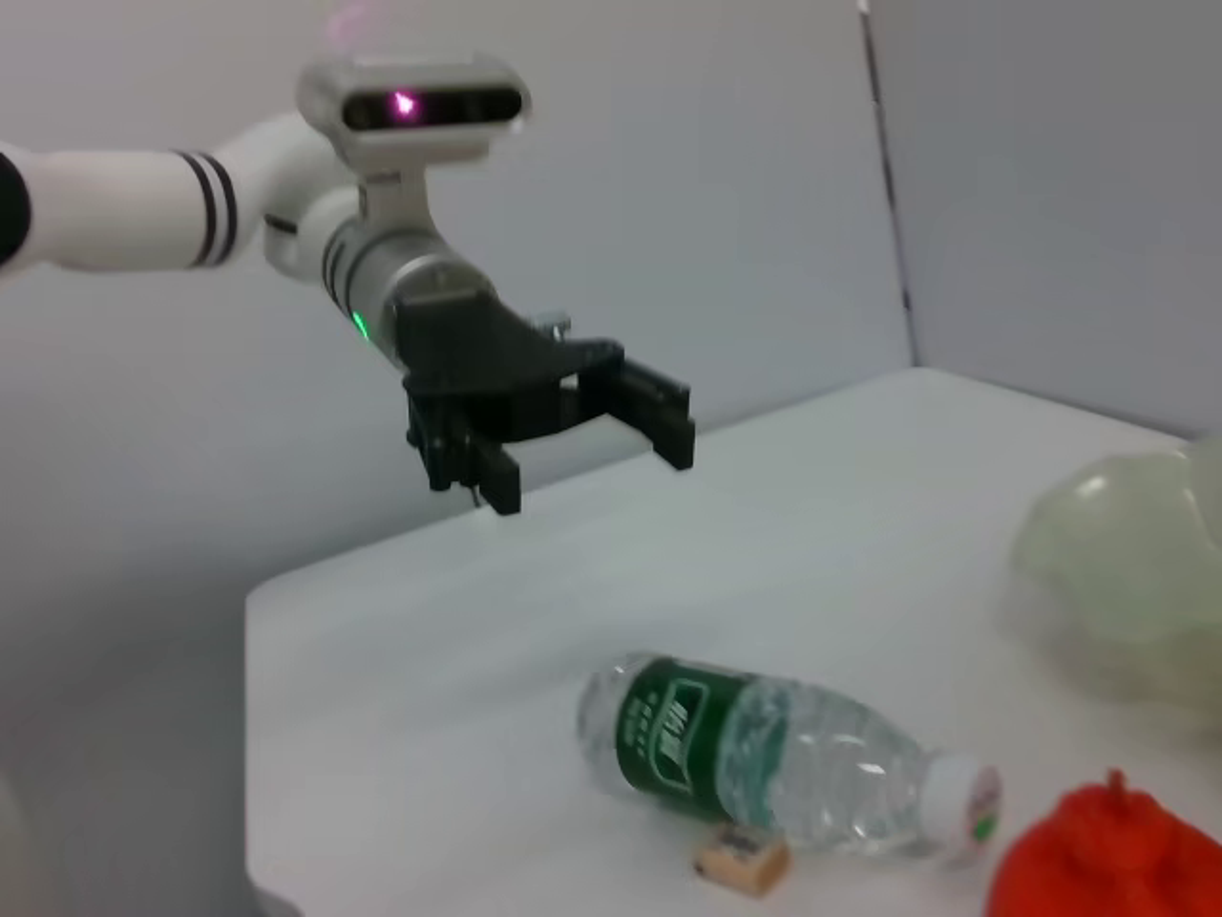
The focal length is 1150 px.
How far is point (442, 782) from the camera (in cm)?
56.7
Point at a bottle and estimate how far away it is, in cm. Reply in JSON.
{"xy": [791, 759], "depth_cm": 44.0}
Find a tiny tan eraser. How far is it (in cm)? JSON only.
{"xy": [745, 860], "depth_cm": 44.0}
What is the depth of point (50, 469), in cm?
83.9
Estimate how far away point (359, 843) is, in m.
0.535
